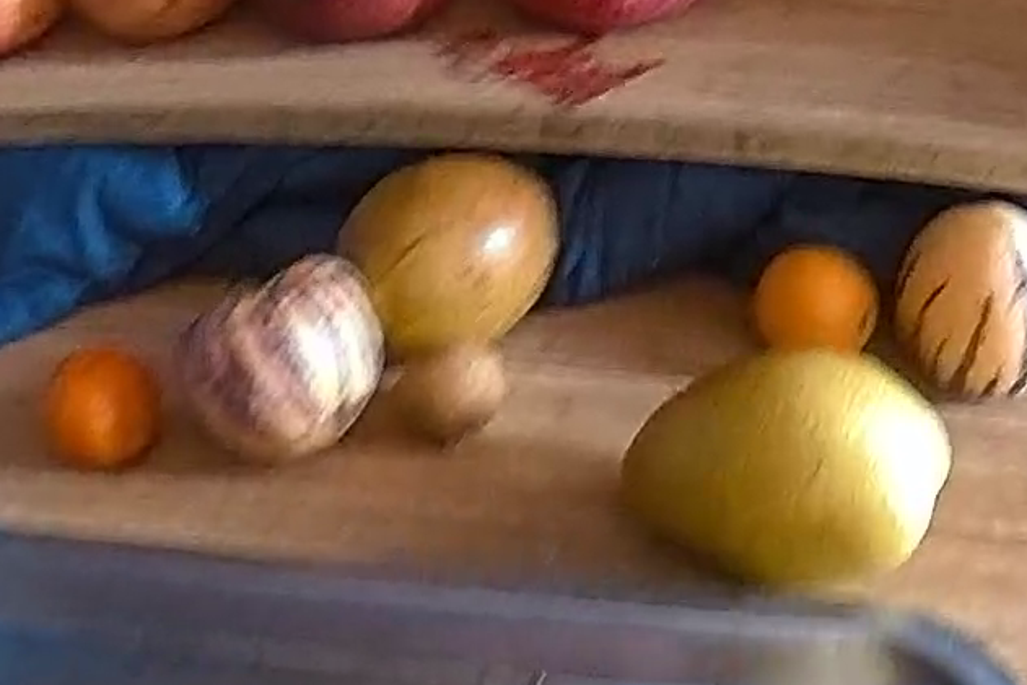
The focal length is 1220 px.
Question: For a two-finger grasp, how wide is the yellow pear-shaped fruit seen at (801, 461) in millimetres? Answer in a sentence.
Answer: My estimate is 64 mm.

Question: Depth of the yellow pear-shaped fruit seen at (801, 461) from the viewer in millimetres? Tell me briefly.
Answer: 249 mm.

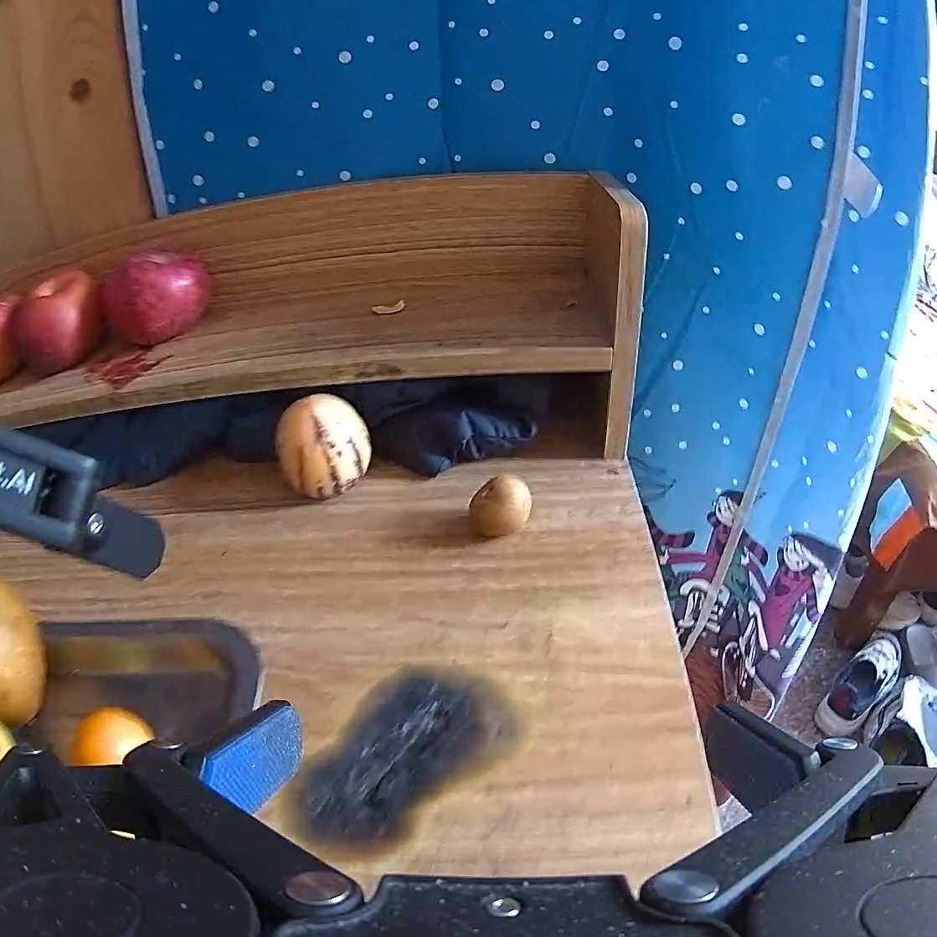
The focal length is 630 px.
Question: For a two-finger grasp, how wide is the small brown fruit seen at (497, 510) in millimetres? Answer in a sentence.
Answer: My estimate is 28 mm.

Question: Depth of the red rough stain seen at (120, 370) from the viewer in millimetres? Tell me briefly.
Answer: 311 mm.

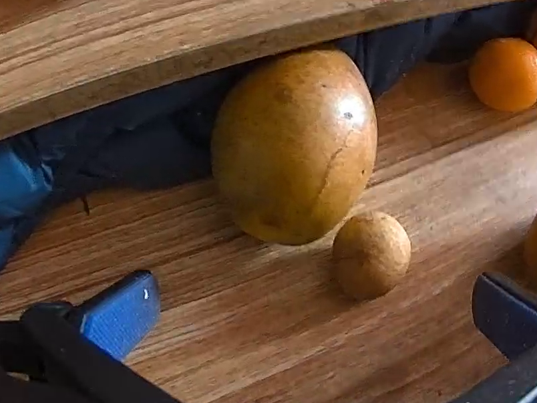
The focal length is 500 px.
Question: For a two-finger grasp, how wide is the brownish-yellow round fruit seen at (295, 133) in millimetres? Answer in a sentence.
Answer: My estimate is 52 mm.

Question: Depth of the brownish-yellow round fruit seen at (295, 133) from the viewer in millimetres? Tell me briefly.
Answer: 143 mm.

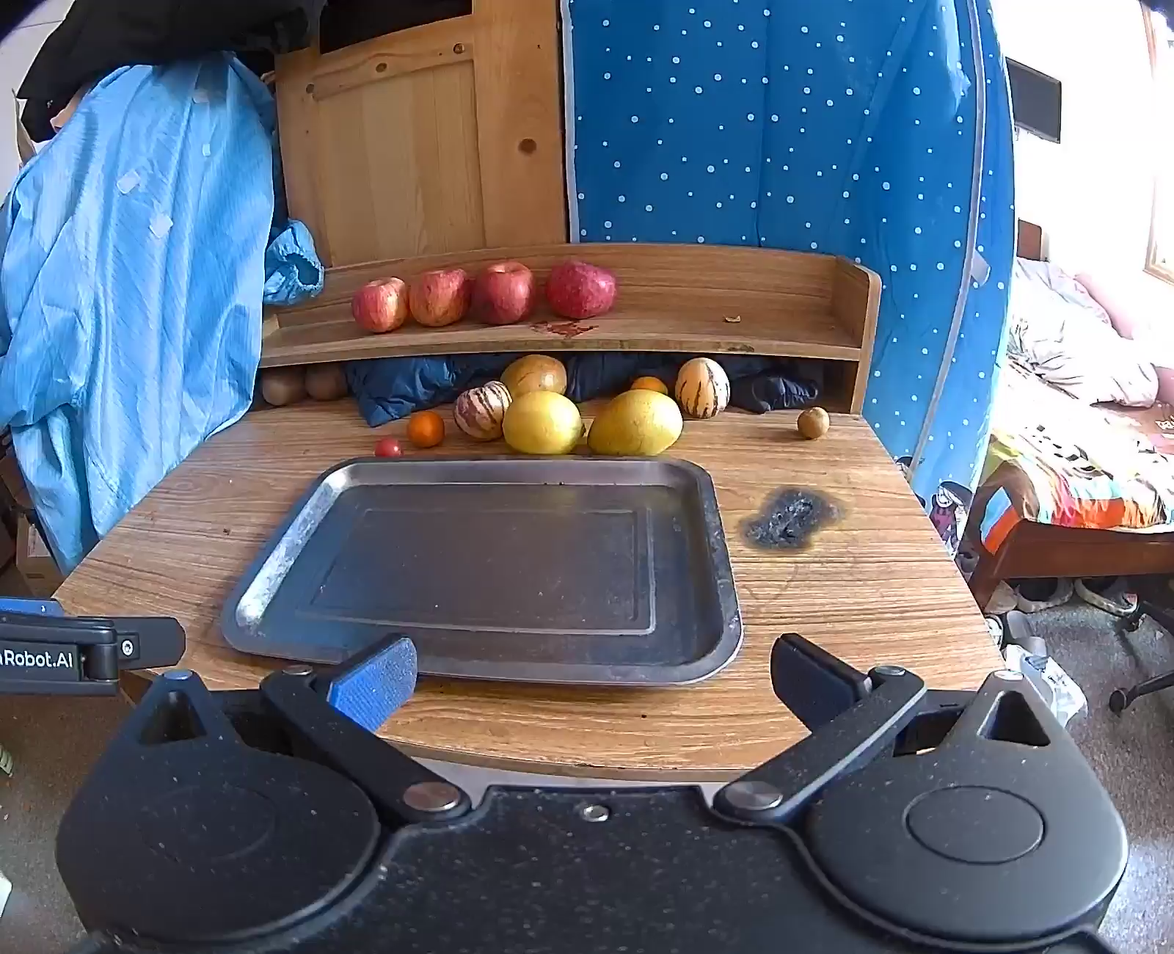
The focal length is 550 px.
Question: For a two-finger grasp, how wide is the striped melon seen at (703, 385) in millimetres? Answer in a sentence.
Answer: My estimate is 48 mm.

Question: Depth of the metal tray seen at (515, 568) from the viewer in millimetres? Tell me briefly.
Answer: 331 mm.

